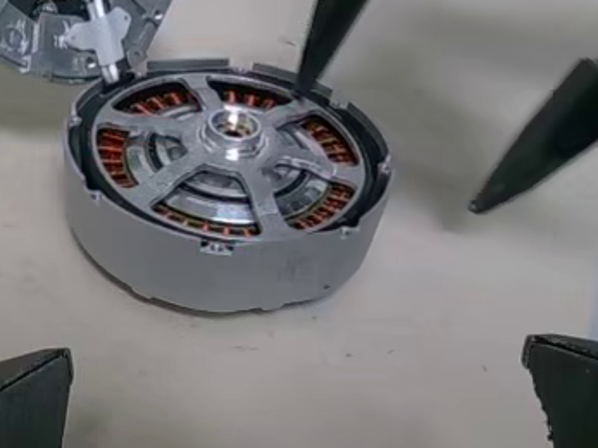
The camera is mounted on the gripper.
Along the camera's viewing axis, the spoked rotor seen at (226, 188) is 17 cm out.
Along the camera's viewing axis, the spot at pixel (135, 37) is 19 cm out.
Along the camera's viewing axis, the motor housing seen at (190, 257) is 15 cm out.
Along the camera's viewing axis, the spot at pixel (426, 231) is 21 cm out.
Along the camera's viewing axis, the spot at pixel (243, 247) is 15 cm out.
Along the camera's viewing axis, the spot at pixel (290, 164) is 18 cm out.
